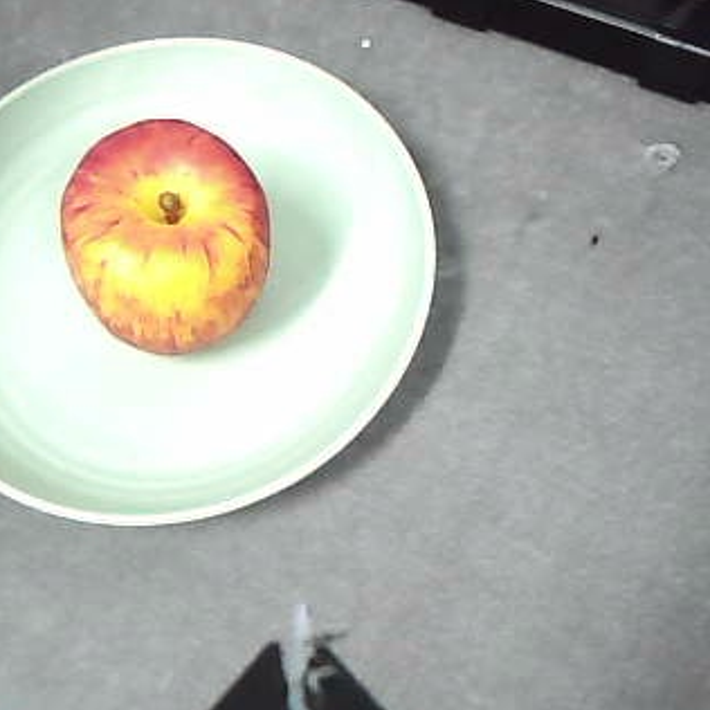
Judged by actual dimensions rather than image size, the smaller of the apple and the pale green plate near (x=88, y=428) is the apple.
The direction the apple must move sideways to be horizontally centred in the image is right.
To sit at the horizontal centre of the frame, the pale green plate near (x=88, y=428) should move right.
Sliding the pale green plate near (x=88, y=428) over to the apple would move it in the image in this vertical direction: up.
